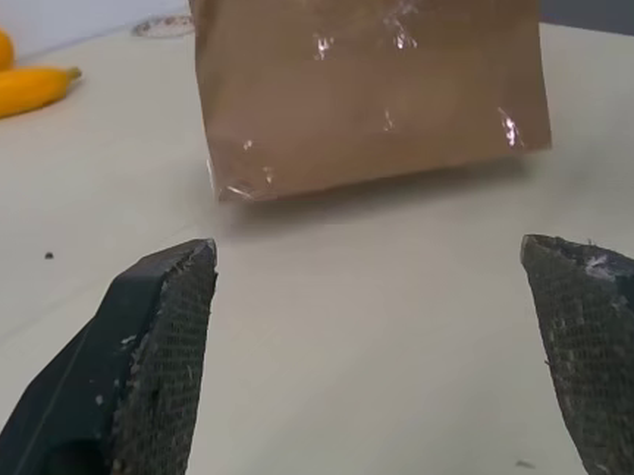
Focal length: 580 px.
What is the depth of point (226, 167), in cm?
31.2
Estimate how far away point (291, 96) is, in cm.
31.8
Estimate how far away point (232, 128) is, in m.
0.31
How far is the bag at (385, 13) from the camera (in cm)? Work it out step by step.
Physical span ~ 19.6 cm
Edges: (195, 30), (538, 1)
Apparent span = sqrt((538 - 195)**2 + (30 - 1)**2) = 344 px
Depth = focal length * physical span / apparent span = 580 * 19.6 / 344 = 33.0 cm
